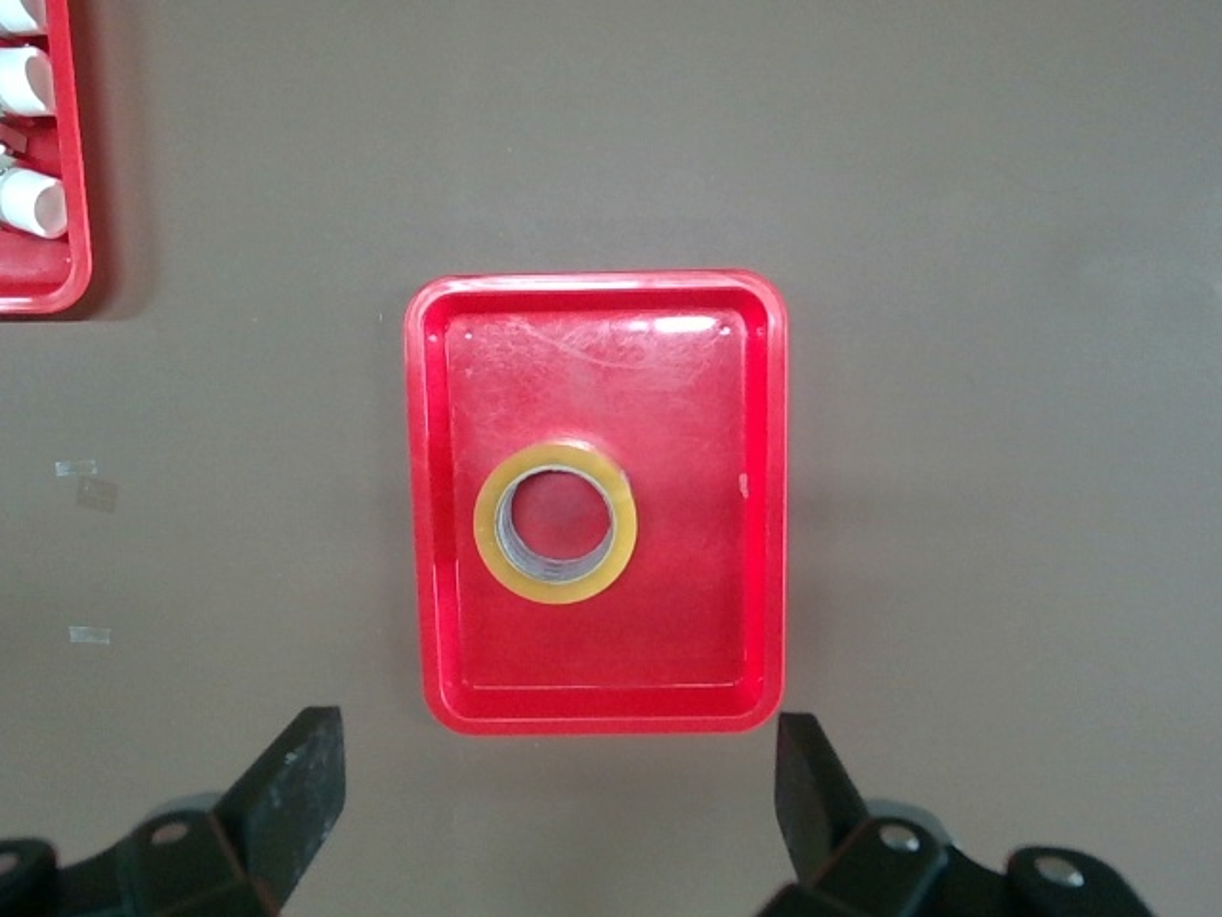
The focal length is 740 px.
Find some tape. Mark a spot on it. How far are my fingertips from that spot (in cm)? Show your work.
Where the fingertips would meet: pixel (567, 730), depth ≈ 16.4 cm
Tape: pixel (548, 581), depth ≈ 51.0 cm
Ahead = object depth − fingertip depth = 51.0 − 16.4 = 34.6 cm
Right of the fingertips ≈ -3.5 cm
Down from the fingertips ≈ 2.3 cm
Total distance = √(ahead² + right² + down²) = √(34.6² + (-3.5)² + 2.3²) = 34.9 cm
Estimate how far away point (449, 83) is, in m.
0.520
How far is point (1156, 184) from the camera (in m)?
0.519
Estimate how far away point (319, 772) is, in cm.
13.9
